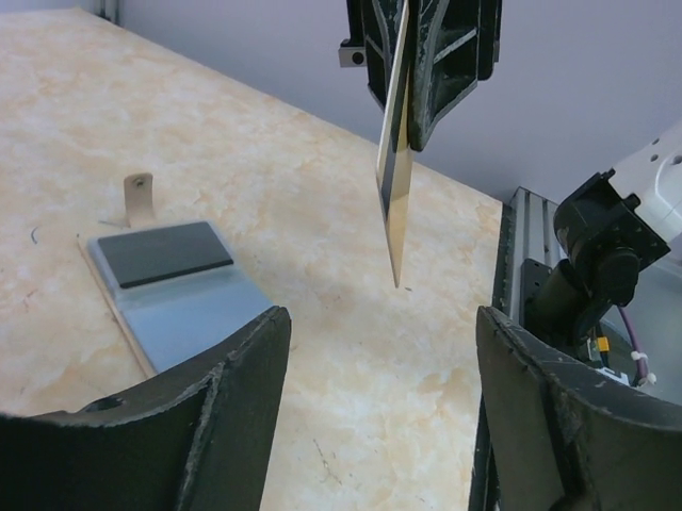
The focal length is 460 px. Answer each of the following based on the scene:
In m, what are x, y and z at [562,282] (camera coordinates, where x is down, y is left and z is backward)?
(0.025, -0.207, -0.413)

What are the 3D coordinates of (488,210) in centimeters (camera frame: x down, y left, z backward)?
(-6.3, -20.5, -62.3)

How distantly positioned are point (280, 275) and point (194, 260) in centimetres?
7.3

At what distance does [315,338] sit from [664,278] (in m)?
0.546

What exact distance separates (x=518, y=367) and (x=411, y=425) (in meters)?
0.247

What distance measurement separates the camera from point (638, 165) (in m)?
0.356

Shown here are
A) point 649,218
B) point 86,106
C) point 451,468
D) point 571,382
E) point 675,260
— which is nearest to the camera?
point 571,382

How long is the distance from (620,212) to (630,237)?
24mm

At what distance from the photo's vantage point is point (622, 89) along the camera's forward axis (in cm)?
59.6

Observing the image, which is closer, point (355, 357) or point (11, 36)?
point (355, 357)

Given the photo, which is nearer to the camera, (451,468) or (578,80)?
(451,468)

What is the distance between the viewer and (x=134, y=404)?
0.074m

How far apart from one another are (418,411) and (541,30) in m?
0.534

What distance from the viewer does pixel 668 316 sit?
21.21 inches

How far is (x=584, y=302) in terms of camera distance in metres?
0.400

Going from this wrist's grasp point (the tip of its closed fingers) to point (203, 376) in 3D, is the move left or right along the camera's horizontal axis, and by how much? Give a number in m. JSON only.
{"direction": "left", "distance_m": 0.039}

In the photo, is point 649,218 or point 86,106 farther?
point 86,106

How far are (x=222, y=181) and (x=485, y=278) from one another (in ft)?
0.976

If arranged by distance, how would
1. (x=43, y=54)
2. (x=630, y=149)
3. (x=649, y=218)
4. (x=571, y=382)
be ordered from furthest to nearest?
(x=630, y=149) > (x=43, y=54) > (x=649, y=218) > (x=571, y=382)

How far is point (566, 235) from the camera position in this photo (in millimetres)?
390

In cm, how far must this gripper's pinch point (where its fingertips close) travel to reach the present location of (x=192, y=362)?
6.6

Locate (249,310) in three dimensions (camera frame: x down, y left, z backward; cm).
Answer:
(4.1, 6.7, -35.2)

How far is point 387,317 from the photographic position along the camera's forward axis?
40.2cm

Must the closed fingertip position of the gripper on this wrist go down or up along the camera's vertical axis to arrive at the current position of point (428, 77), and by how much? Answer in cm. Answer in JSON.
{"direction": "up", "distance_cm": 8.4}

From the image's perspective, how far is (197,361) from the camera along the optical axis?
9.9cm

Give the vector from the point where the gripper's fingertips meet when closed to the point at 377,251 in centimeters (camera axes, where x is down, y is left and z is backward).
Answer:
(-2.3, -2.6, -32.4)

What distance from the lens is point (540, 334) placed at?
0.428 metres
